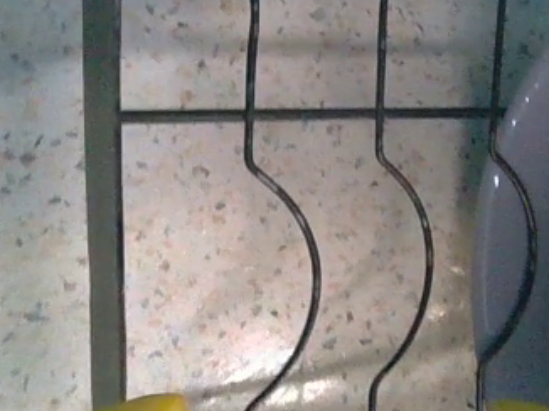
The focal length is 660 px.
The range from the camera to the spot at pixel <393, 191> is 7.6 inches.
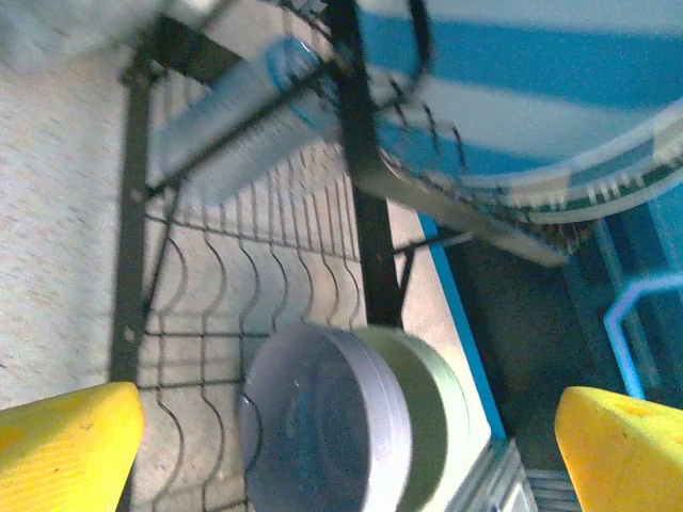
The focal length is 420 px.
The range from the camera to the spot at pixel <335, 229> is 19.5 inches.
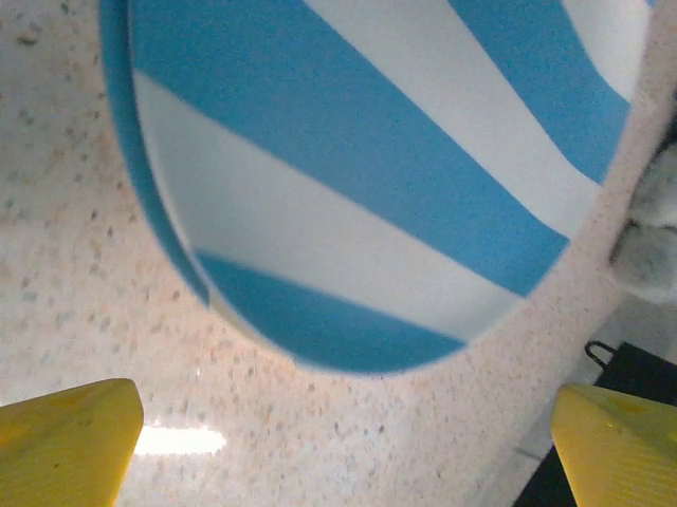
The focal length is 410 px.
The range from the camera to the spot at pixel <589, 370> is 15.2 inches.
